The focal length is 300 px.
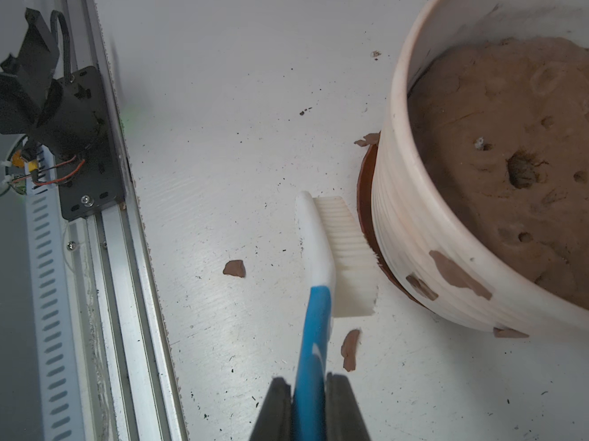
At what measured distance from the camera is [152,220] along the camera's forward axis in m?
0.32

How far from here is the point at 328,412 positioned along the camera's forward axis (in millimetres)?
75

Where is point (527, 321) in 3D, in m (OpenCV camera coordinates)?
(0.099, 0.040, 0.132)

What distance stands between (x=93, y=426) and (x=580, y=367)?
1.387 ft

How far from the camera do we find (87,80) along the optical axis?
36.6 cm

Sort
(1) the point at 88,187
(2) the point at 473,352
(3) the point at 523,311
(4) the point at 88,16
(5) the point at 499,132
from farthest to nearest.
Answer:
1. (4) the point at 88,16
2. (1) the point at 88,187
3. (2) the point at 473,352
4. (5) the point at 499,132
5. (3) the point at 523,311

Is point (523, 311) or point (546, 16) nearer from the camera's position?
point (523, 311)

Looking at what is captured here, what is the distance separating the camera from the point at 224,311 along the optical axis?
0.952ft

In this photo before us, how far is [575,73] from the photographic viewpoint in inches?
7.25

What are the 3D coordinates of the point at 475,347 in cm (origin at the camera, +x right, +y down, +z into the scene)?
(15.6, 10.2, 26.7)

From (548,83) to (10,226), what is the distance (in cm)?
50.7

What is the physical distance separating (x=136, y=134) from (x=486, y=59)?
35.0 centimetres

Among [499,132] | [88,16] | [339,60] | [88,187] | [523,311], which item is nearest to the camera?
[523,311]

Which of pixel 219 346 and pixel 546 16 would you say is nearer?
pixel 546 16

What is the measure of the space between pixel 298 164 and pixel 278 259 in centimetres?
9.8

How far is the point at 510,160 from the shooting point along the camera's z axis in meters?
0.18

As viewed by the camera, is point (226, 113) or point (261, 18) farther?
point (261, 18)

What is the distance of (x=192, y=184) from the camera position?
1.077 ft

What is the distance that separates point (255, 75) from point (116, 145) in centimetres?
18.5

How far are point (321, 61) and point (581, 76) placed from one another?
24.3cm

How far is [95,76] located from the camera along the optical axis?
1.202ft

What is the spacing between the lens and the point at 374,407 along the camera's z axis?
260 mm

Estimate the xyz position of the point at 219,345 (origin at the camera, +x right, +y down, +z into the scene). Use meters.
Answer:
(-0.070, 0.110, 0.282)
